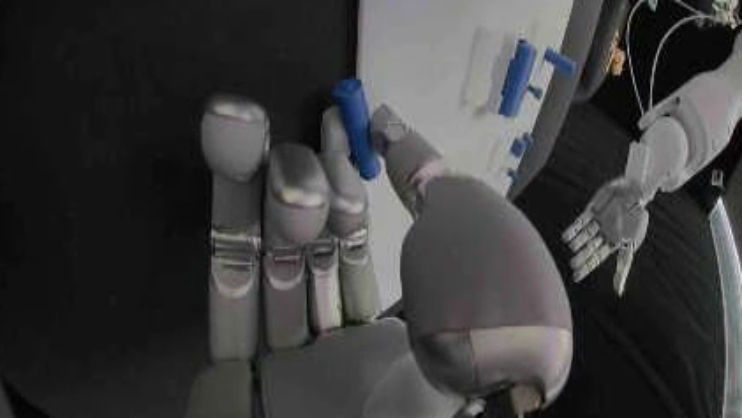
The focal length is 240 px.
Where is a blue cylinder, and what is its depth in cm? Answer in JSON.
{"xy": [524, 57], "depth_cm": 18.5}
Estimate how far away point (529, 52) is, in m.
0.183
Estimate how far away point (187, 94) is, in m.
0.082
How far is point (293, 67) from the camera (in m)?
0.108
